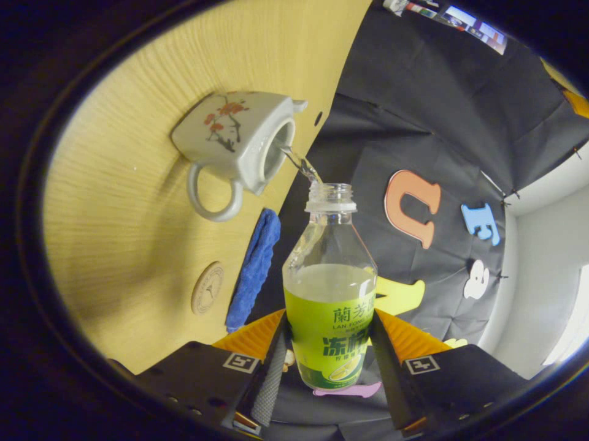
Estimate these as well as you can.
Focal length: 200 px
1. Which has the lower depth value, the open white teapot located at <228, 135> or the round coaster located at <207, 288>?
That's the open white teapot.
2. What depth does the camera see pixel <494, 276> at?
I'd estimate 73.0 cm.
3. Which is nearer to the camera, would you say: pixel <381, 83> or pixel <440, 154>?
Should be pixel <381, 83>.
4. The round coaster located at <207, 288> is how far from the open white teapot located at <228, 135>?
Just about 24.1 cm.
